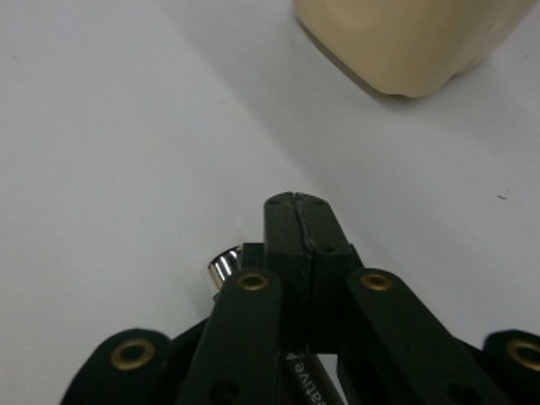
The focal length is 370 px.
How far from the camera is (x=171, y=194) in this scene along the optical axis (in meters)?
0.135

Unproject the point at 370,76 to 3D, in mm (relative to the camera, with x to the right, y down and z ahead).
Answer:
(41, -52, 152)

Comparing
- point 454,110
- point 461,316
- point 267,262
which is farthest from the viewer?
point 454,110

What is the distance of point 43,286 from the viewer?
4.63 inches

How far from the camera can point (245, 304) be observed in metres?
0.063

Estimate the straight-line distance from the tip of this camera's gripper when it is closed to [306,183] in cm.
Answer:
3.3

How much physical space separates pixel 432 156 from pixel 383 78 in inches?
1.47

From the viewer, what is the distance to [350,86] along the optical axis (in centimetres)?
16.4

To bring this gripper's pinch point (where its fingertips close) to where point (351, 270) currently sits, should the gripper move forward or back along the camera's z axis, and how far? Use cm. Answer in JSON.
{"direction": "back", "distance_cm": 3.7}

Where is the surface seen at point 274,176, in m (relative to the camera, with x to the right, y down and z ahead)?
(0.002, -0.010, 0.141)

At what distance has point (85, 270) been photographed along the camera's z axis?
4.75 inches

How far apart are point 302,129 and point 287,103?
0.014 metres

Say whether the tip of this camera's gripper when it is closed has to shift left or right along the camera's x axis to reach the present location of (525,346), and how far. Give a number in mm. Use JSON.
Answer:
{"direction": "right", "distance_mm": 33}

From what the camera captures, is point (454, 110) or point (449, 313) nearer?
point (449, 313)

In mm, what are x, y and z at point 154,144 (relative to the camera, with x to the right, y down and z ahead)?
(-45, -23, 143)

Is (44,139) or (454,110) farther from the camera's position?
(454,110)

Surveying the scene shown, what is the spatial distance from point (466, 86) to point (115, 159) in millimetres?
157

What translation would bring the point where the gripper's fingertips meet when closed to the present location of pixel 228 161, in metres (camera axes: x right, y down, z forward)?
(-0.023, -0.022, 0.030)

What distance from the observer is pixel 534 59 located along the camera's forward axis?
18.0 centimetres

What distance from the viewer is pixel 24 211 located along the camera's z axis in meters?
0.127

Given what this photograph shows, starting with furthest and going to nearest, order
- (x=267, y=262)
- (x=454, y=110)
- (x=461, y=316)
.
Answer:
(x=454, y=110) > (x=461, y=316) > (x=267, y=262)

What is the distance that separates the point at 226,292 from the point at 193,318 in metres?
0.058

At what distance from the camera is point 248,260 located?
0.082m

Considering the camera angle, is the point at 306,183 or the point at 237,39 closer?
the point at 306,183

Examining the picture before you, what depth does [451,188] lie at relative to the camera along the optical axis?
14.6 centimetres

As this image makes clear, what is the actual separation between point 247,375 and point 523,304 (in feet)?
0.400

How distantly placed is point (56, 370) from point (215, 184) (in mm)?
78
